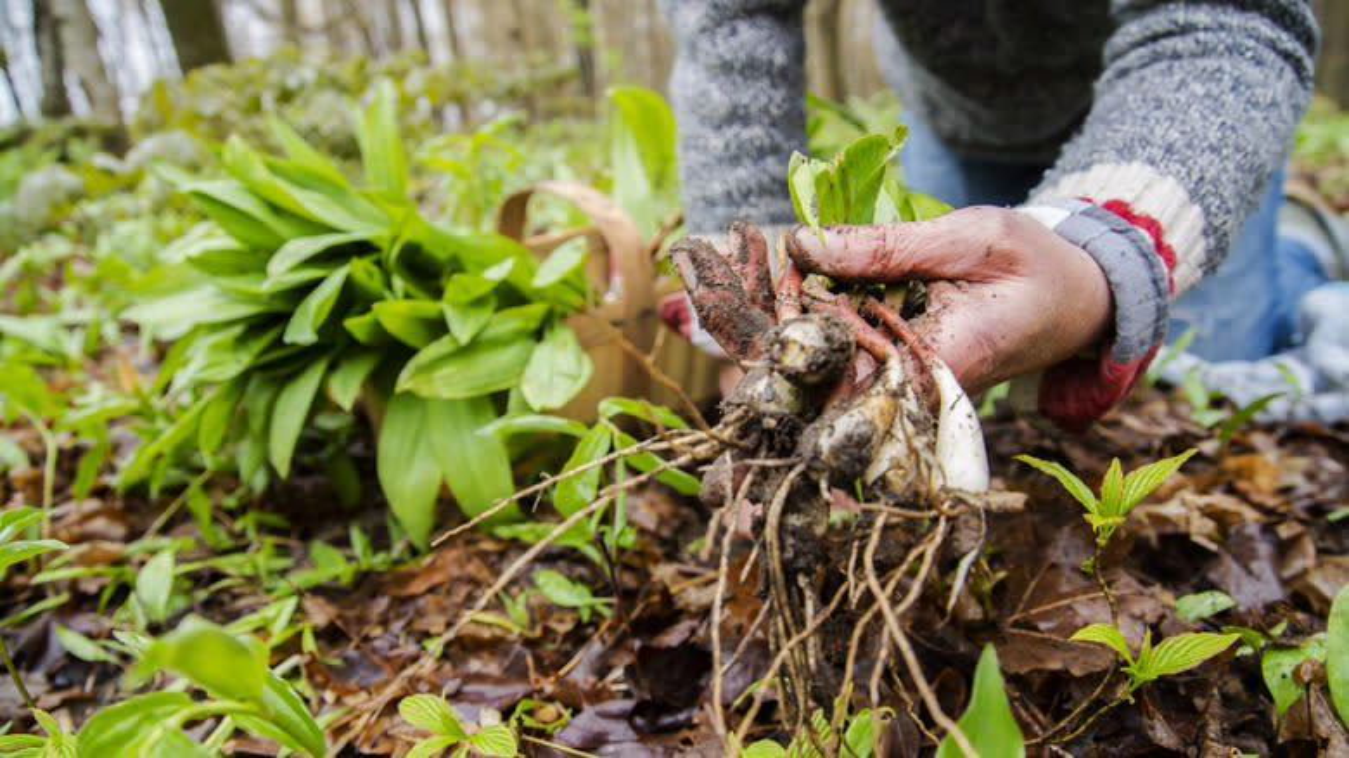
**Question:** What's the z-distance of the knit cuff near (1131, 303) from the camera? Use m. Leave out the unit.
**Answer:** 0.382

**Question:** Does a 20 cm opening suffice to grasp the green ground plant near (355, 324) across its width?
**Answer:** no

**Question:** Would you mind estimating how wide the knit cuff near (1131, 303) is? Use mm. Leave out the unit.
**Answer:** 98

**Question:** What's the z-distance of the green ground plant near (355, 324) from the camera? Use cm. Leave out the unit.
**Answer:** 50.1

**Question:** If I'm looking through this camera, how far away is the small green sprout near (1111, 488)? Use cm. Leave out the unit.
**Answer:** 33.8

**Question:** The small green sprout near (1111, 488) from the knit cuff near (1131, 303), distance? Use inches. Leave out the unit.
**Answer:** 3.6

